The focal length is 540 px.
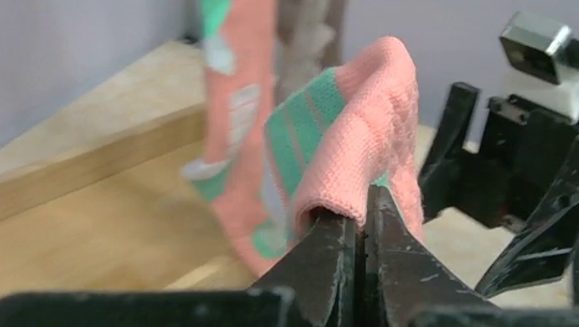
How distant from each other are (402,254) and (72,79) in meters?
0.78

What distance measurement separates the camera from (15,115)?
2.375 feet

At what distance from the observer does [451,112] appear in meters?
0.38

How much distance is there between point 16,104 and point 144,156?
0.18 meters

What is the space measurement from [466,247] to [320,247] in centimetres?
59.6

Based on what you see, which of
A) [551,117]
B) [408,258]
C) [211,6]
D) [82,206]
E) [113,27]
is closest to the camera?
[408,258]

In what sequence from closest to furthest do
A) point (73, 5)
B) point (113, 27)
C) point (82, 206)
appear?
point (82, 206) → point (73, 5) → point (113, 27)

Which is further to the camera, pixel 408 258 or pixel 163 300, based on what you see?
pixel 408 258

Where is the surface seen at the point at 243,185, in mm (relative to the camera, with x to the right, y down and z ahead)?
(-39, 19, 488)

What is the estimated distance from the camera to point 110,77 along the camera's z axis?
2.780 feet

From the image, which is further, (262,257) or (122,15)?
(122,15)

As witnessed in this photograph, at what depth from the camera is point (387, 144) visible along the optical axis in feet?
0.48

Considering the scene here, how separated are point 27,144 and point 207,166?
0.37 metres

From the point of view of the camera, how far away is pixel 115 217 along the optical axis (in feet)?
2.05

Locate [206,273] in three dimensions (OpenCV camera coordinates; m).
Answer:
(-0.075, 0.102, 0.521)

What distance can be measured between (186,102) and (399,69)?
2.253 feet

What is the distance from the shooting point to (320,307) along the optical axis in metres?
0.07

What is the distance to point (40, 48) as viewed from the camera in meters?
0.72

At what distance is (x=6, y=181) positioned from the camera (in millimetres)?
588

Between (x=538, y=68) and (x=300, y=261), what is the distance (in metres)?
0.30

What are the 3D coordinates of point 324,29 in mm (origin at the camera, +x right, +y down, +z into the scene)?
(30, -113, 444)

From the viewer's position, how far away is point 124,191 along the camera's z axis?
0.66 meters

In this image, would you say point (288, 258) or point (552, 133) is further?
point (552, 133)
